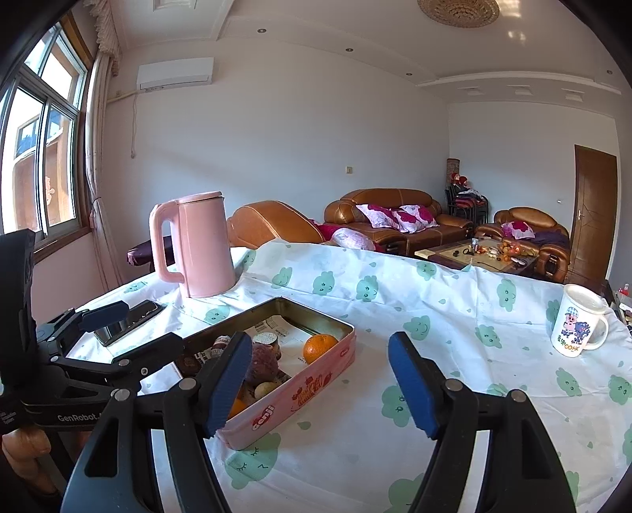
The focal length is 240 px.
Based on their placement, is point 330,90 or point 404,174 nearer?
point 330,90

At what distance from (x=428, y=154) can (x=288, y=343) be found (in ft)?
14.110

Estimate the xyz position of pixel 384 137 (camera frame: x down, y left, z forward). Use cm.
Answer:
(-192.2, -92.9, 299.5)

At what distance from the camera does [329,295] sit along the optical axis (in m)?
0.467

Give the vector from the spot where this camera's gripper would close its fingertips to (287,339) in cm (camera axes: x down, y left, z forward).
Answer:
(6.1, 4.7, 21.3)

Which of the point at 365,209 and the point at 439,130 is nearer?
the point at 365,209

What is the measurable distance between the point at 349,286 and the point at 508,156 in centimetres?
437.4

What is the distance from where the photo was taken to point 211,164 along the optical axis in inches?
81.36

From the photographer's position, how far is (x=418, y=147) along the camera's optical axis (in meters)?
3.376

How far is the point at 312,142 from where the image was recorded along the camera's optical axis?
99.63 inches

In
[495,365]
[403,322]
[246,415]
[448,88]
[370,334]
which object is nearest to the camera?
[246,415]

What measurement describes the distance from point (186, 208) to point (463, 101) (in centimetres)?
508.6

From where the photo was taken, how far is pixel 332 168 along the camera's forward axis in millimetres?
2759

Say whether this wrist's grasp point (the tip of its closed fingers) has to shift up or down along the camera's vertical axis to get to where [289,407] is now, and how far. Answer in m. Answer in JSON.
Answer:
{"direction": "down", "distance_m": 0.099}

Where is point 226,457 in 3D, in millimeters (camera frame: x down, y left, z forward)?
(171, 85, 163)

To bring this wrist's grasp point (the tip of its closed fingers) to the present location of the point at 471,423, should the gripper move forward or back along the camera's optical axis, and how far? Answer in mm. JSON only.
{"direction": "back", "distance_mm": 79}

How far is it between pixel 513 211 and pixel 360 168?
8.278 feet

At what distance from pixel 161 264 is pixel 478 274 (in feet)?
2.014

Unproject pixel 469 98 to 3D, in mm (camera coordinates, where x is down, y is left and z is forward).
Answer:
(-3148, -2719, 2901)

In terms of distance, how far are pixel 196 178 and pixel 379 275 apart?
2244 millimetres

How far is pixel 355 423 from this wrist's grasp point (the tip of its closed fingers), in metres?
0.143

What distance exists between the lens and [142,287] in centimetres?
45.2

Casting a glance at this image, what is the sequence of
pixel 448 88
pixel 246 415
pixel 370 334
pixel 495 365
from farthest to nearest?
pixel 448 88 → pixel 370 334 → pixel 495 365 → pixel 246 415

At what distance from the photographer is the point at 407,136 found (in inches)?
126.03

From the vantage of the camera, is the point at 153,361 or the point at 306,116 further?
the point at 306,116

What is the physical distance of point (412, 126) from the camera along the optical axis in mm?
3199

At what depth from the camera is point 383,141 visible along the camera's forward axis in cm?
300.9
